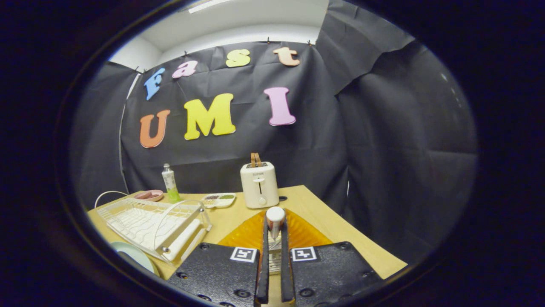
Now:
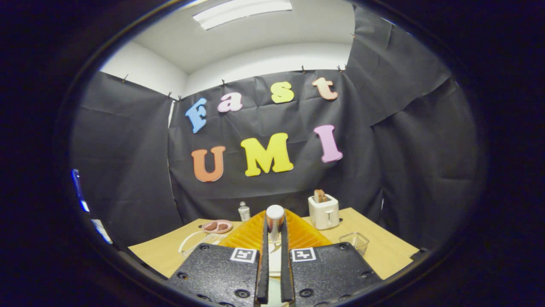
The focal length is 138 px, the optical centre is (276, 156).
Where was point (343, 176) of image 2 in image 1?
[297, 146]
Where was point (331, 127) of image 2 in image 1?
[285, 89]
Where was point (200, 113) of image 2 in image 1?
[156, 81]
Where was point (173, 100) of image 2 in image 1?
[139, 73]
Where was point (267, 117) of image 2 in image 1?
[216, 80]
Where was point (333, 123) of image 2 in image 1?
[289, 86]
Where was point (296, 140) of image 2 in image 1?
[242, 101]
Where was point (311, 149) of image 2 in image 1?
[258, 110]
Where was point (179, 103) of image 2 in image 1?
[142, 76]
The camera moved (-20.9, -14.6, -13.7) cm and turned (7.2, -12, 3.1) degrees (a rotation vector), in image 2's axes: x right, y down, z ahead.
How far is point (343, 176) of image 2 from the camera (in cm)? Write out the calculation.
Match in image 1: (297, 146)
Lens distortion: too large to triangulate
Depth by eye ≈ 90.9 cm
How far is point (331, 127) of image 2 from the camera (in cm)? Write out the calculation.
Match in image 1: (285, 89)
Lens distortion: too large to triangulate
Depth by eye ≈ 96.2 cm
